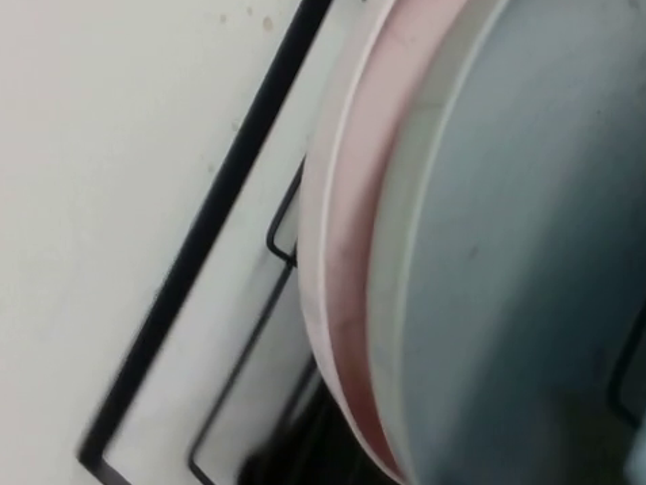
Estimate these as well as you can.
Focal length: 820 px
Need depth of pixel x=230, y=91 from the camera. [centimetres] 33.5 cm
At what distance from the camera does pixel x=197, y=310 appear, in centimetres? 36.5 cm
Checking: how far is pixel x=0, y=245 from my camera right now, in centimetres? 29.4 cm
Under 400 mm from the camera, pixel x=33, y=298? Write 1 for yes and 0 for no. 1
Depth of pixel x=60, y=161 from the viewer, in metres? 0.298 m
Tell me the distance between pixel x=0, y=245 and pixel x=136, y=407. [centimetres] 10.1 cm
